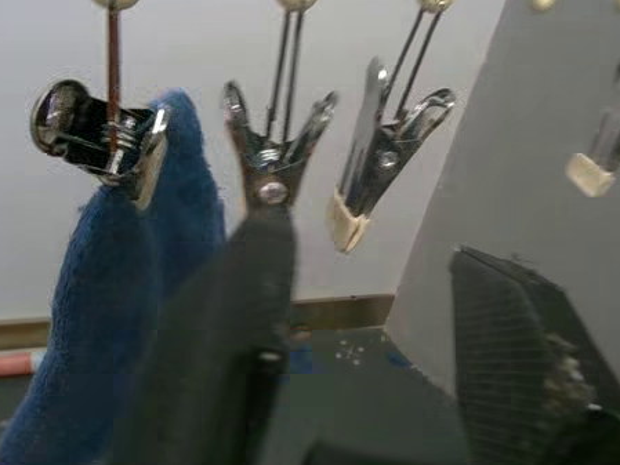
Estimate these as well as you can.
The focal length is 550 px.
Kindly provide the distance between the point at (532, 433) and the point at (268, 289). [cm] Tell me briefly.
Approximately 3.9 centimetres.
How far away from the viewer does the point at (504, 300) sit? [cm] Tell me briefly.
Its depth is about 8.5 centimetres.
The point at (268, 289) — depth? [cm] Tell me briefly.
Approximately 7.7 centimetres.
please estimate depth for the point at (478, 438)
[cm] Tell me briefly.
It's about 7.6 centimetres away.
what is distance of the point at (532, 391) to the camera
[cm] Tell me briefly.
Its depth is about 7.1 centimetres.
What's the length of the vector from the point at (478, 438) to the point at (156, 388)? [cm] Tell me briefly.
approx 4.4 centimetres
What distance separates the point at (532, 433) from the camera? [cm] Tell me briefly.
About 6.7 centimetres from the camera.
